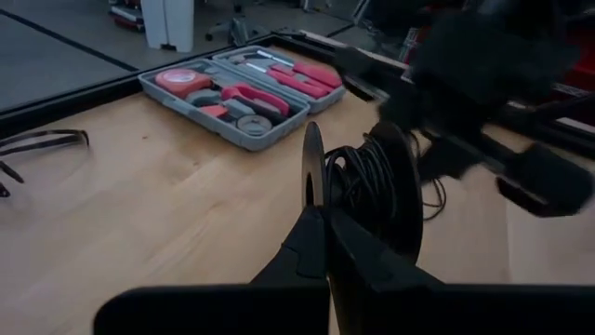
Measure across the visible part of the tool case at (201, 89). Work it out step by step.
True span ≈ 22.0 cm
Edges: (144, 73), (304, 120)
Apparent span = sqrt((304 - 144)^2 + (120 - 73)^2) = 167 px
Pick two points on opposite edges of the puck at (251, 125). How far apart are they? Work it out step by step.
True span ≈ 4.1 cm
Edges: (236, 125), (271, 125)
Apparent span = 271 - 236 = 35 px
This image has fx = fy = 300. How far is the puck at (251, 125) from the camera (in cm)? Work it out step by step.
Depth = focal length * true span / apparent span = 300 * 4.1 / 35 = 35.1 cm
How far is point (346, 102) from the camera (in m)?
0.487
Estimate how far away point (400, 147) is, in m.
0.137
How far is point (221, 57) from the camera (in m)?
0.486
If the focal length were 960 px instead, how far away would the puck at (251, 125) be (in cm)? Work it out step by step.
Depth = focal length * true span / apparent span = 960 * 4.1 / 35 = 112.5 cm
